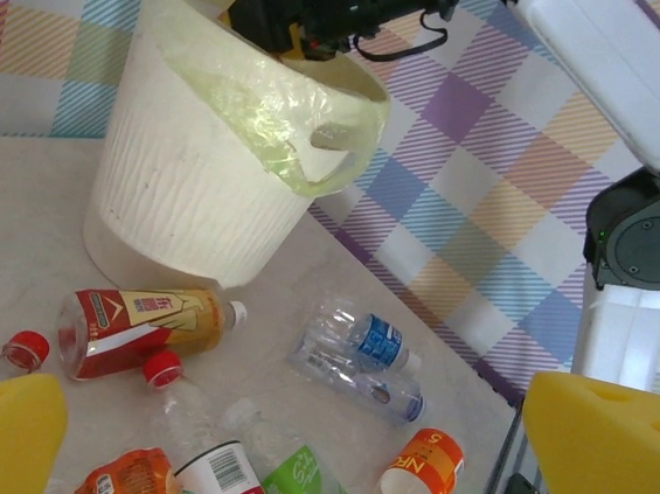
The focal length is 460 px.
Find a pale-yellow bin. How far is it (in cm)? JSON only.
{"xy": [180, 176], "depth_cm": 40.6}
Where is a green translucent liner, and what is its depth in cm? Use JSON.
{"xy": [273, 130], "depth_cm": 36.7}
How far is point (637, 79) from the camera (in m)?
0.324
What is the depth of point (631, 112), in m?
0.330
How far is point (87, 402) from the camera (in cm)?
38.1
